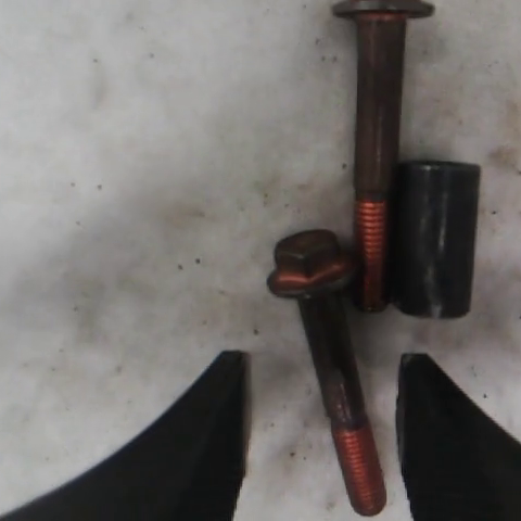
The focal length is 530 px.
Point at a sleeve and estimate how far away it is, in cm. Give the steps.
Location: (435, 240)
Edge pixels: (426, 316), (438, 161)
Span in the image = sqrt((438 - 426)**2 + (316 - 161)**2) = 155 px
Actual span ~ 3.4 cm
Distance = focal length * actual span / span in the image = 530 * 3.4 / 155 = 11.6 cm
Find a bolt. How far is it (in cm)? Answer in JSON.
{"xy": [335, 380], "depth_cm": 12.5}
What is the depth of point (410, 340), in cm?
13.5
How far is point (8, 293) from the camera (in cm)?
11.7
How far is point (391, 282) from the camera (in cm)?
12.3
